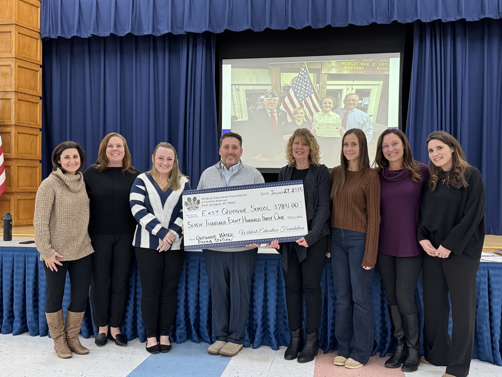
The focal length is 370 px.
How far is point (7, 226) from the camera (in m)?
2.93
